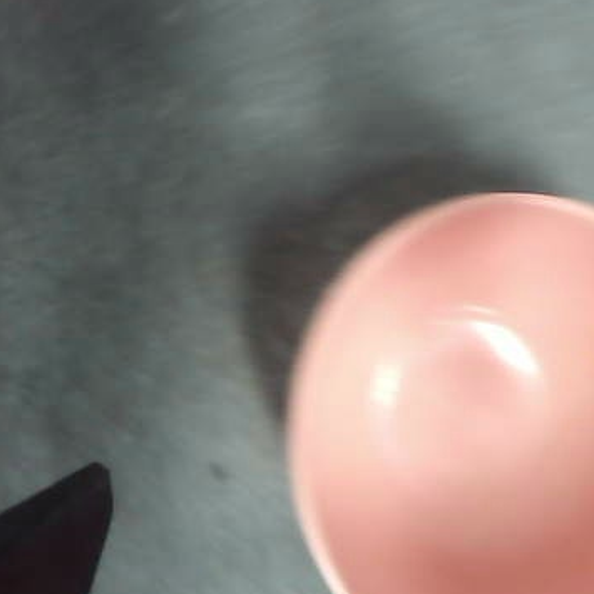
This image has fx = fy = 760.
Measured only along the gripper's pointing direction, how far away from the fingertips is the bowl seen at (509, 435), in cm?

10.4 centimetres

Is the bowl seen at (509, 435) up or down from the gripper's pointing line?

down

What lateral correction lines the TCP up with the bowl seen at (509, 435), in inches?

1.4 inches right

